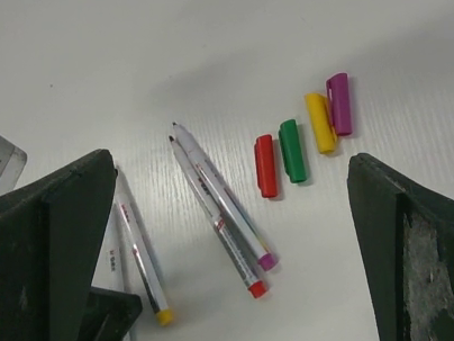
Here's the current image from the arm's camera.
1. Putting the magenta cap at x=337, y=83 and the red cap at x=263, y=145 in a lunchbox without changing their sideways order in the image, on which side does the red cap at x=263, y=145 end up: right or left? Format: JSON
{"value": "left"}
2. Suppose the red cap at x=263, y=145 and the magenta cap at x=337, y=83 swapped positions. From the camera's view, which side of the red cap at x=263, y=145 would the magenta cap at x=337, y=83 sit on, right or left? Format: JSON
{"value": "left"}
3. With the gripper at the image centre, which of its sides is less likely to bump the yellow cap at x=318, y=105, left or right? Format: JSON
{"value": "left"}
